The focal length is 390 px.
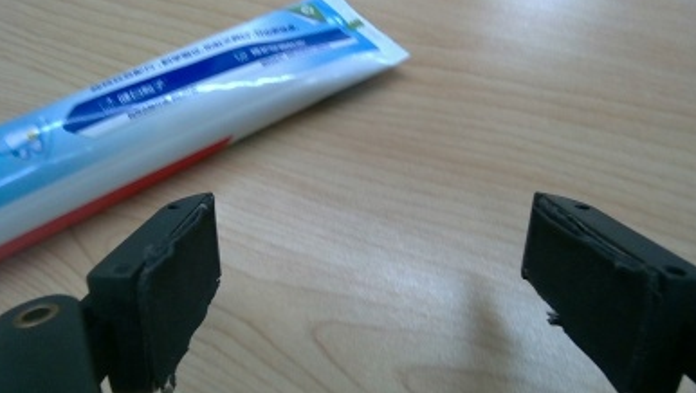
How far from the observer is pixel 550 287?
86mm

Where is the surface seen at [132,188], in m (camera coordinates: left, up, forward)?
(0.075, 0.003, 0.134)

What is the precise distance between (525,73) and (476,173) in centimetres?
5.6

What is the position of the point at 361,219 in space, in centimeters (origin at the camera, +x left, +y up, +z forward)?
(-0.5, -0.8, 13.6)

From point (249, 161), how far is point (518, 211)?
9.9 centimetres

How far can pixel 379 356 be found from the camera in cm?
11.5

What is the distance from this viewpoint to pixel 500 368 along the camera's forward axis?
0.11 m

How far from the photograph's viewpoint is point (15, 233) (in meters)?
0.12

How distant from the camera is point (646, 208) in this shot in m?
0.13

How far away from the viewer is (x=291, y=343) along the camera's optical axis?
0.12 m

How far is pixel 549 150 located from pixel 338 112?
0.08 meters

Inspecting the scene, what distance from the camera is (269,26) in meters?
0.16

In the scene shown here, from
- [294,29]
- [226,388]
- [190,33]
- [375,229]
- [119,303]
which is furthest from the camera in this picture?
[190,33]

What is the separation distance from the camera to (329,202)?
0.458 feet

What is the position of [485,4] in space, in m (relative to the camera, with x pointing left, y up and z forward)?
(-0.066, 0.092, 0.187)

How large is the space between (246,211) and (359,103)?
0.06 m

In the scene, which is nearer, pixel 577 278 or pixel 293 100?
pixel 577 278

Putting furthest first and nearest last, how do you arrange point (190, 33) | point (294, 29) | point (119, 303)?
point (190, 33) → point (294, 29) → point (119, 303)

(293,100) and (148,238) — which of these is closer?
(148,238)

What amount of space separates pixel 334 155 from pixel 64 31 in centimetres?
16.3

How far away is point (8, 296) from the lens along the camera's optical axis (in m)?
0.13

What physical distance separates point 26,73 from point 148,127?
110 millimetres

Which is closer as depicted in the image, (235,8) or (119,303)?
(119,303)
